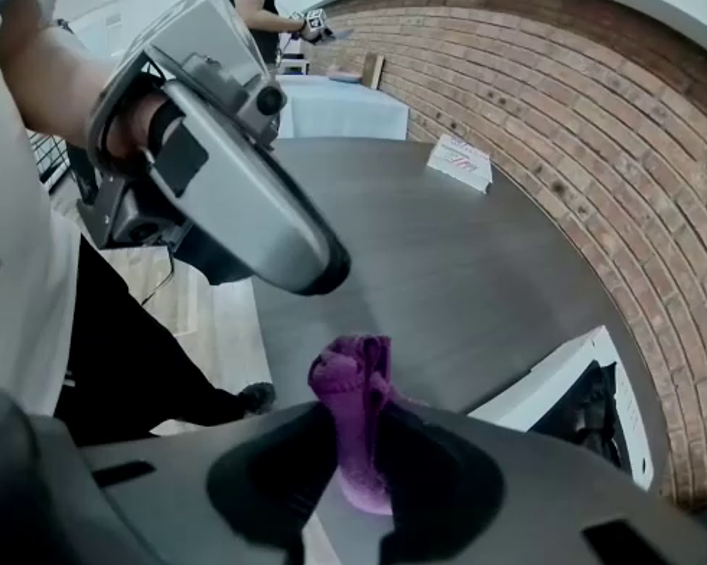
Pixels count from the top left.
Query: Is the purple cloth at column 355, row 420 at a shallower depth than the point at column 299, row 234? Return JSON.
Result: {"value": false}
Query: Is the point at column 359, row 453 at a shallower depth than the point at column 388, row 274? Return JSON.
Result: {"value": true}
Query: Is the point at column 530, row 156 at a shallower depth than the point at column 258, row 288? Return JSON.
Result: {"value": false}
